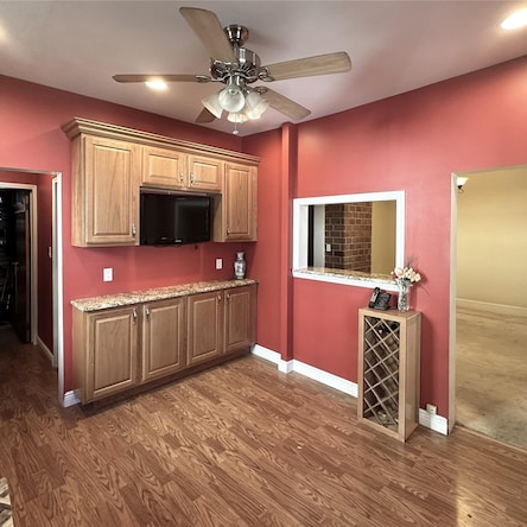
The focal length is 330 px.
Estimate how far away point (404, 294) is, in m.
2.820
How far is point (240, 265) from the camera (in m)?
4.195
